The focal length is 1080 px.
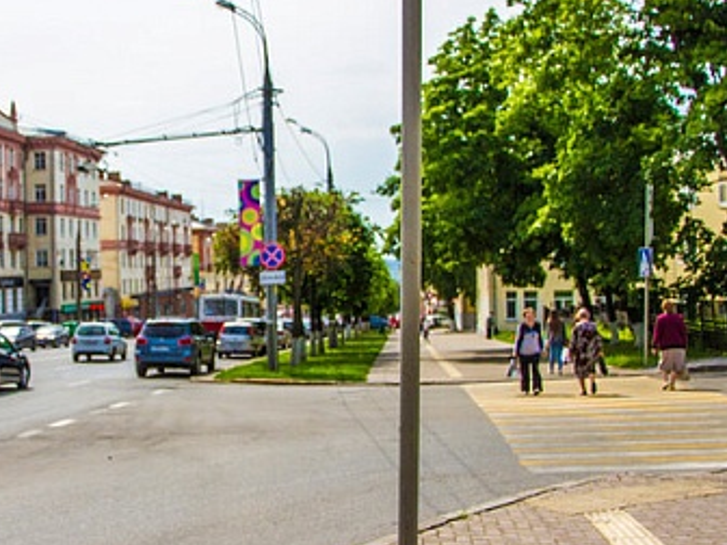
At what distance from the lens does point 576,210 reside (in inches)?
1230

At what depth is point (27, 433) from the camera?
50.8 feet

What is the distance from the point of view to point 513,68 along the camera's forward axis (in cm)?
3437

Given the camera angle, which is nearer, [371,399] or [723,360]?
[371,399]

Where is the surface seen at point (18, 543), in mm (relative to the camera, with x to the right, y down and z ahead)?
(-2587, 2051, 7802)

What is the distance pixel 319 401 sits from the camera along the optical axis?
21.3m

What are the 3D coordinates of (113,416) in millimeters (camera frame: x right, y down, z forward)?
(-4390, 2540, 18565)

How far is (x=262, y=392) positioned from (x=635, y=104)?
43.7 ft

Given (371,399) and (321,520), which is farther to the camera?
(371,399)

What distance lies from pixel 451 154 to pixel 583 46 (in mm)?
9026

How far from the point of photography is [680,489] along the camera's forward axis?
997 cm

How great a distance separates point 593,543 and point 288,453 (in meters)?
6.22

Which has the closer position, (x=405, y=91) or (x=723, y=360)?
(x=405, y=91)

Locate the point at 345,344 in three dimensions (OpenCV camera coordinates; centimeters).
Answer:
(-115, 414, 6194)

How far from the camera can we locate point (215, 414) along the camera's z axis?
1877 centimetres

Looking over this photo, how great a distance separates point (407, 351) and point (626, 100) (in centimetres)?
2667

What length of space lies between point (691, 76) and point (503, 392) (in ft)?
37.9

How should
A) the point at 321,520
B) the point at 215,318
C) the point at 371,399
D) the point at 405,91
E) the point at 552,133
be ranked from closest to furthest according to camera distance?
1. the point at 405,91
2. the point at 321,520
3. the point at 371,399
4. the point at 552,133
5. the point at 215,318

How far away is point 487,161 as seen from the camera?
3899 cm

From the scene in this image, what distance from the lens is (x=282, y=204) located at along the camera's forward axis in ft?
134

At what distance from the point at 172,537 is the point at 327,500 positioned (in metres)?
2.09

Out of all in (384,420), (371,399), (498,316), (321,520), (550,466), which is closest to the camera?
(321,520)

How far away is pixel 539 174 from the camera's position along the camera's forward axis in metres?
33.5
